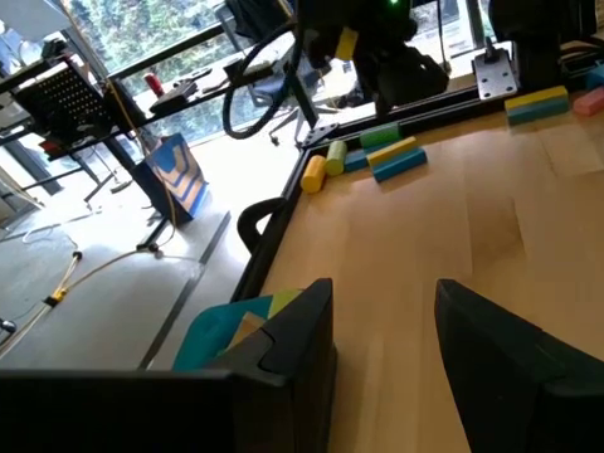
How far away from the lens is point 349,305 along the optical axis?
405 millimetres

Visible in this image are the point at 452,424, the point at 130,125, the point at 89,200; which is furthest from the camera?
the point at 89,200

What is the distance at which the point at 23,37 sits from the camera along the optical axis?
3.285 meters

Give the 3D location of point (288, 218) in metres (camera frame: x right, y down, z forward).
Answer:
(-0.017, -0.011, 0.577)

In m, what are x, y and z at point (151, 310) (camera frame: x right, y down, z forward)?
(-0.800, 0.450, 2.248)

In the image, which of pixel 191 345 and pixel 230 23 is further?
pixel 230 23

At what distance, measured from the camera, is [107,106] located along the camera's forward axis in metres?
2.180

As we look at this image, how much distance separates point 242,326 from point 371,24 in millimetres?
289

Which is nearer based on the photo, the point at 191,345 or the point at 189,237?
the point at 191,345

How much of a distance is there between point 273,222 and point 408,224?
0.628 feet

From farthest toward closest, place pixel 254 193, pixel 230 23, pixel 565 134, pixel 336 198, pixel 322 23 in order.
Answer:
pixel 230 23 → pixel 254 193 → pixel 336 198 → pixel 565 134 → pixel 322 23

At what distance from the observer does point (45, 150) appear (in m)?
2.431

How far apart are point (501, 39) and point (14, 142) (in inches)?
183.46

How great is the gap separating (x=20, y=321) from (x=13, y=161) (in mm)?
2146

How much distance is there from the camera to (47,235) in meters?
3.945

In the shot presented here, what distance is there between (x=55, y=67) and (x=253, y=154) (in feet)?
5.242

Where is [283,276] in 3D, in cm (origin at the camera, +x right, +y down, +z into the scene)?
(-2.1, 5.9, 48.7)

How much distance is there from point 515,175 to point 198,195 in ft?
9.310

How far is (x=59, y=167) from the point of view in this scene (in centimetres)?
420.3

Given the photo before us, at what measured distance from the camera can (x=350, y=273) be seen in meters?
0.439

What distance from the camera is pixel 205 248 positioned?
8.299 ft

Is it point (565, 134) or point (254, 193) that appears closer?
point (565, 134)

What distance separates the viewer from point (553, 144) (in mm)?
455
